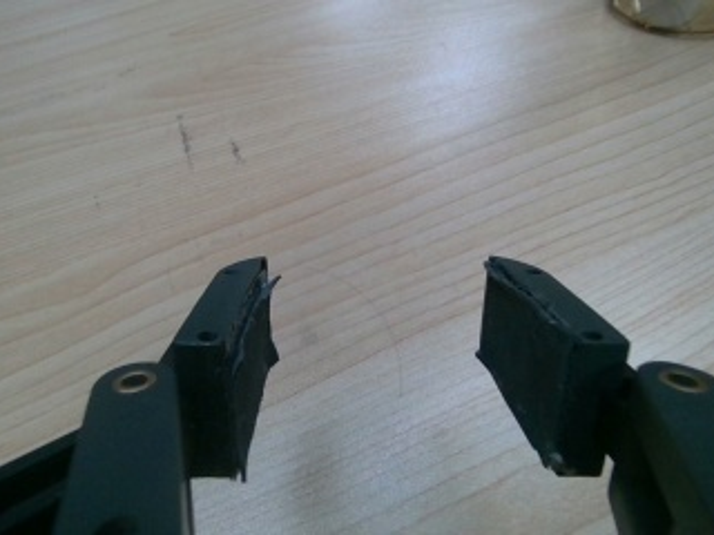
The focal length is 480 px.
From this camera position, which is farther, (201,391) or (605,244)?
(605,244)

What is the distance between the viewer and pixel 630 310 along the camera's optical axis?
0.529 ft

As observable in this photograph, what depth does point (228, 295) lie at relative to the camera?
0.086 metres

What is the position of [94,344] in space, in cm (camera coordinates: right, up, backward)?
(-9.1, -2.7, -16.2)

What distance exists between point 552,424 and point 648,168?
158 mm

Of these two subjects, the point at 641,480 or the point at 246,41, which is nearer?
the point at 641,480

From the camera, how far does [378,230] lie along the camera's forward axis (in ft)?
0.607

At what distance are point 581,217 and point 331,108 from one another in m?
0.120

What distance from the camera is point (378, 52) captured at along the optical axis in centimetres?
25.3

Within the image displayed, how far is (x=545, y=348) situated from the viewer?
8.0cm

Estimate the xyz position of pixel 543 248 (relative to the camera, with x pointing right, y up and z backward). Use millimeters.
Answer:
(66, 7, -177)

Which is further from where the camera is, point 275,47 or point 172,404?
point 275,47

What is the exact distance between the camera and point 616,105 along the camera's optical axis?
218mm

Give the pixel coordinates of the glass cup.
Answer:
(688, 12)

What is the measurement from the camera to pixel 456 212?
0.188 metres

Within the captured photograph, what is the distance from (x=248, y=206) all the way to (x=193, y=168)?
0.122ft

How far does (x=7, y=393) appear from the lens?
152mm

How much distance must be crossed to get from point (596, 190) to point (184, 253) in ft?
0.528
